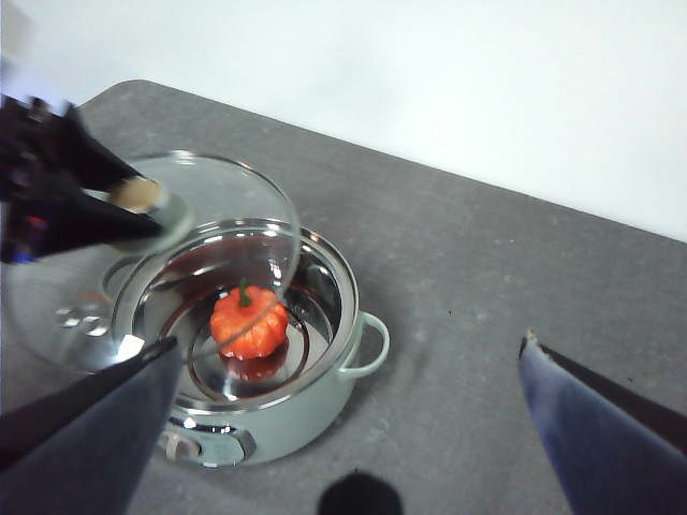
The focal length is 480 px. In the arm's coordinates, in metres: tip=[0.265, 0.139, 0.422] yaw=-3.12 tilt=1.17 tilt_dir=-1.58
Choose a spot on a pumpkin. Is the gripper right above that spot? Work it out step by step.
Pumpkin: pixel (250, 322)
Spot straight below the gripper: below the image
Error right in the image ≈ -0.078 m
Error up in the image ≈ 0.222 m
Image right, in the arm's axes = (cos(yaw), sin(yaw)) = (cos(-3.12), sin(-3.12)) = (-1.000, -0.022)
Image up, in the arm's axes = (-sin(yaw), cos(yaw)) = (0.022, -1.000)
Move = error right * image right + error up * image up = -0.078 * (-1.000, -0.022) + 0.222 * (0.022, -1.000) = (0.083, -0.220) m
New position = tip + move = (0.265, 0.139) + (0.083, -0.220) = (0.348, -0.081) m
Distance to move = sqrt(0.083^2 + (-0.220)^2) = 0.235 m
Lined up (within 0.02 m)? 0.235 >= 0.02, so no
